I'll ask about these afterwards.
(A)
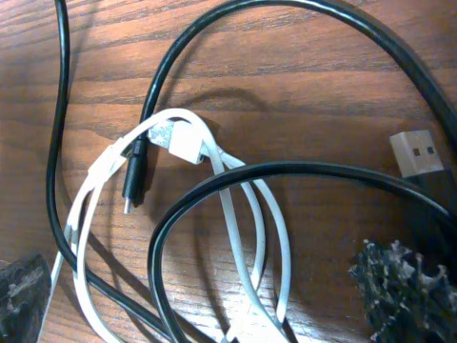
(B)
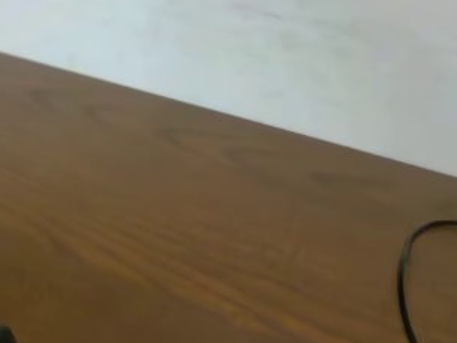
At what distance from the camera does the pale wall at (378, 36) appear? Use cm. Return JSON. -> {"result_cm": 54.2}
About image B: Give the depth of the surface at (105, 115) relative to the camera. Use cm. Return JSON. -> {"result_cm": 62.0}
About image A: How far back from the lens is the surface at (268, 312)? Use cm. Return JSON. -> {"result_cm": 11.0}
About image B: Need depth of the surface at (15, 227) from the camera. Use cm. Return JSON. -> {"result_cm": 40.4}
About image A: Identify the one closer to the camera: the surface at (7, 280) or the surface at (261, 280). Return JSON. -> {"result": "surface at (7, 280)"}
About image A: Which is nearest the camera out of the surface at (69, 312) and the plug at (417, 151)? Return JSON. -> {"result": "plug at (417, 151)"}
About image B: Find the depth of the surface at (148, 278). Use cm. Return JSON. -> {"result_cm": 36.5}
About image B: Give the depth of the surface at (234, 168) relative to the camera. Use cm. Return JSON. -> {"result_cm": 53.2}
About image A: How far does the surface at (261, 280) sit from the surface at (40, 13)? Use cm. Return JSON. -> {"result_cm": 18.6}
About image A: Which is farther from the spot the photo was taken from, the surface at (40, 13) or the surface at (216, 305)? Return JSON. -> {"result": "surface at (40, 13)"}
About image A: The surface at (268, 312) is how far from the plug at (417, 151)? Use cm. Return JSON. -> {"result_cm": 7.1}
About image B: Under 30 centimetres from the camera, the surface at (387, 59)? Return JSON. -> {"result": false}
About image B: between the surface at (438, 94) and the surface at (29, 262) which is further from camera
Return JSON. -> {"result": "surface at (438, 94)"}
